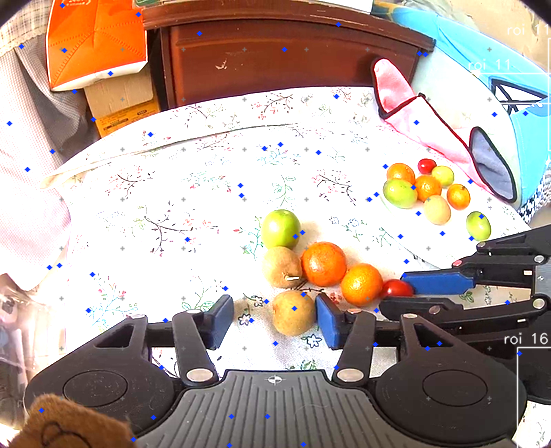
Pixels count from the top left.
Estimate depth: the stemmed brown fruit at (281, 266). about 170 mm
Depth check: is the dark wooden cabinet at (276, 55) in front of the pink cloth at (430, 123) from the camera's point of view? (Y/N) Y
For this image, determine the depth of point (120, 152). about 262 mm
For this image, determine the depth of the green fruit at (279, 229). about 185 mm
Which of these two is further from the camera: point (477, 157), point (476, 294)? point (477, 157)
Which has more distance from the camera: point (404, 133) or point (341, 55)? point (404, 133)
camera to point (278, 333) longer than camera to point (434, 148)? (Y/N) N
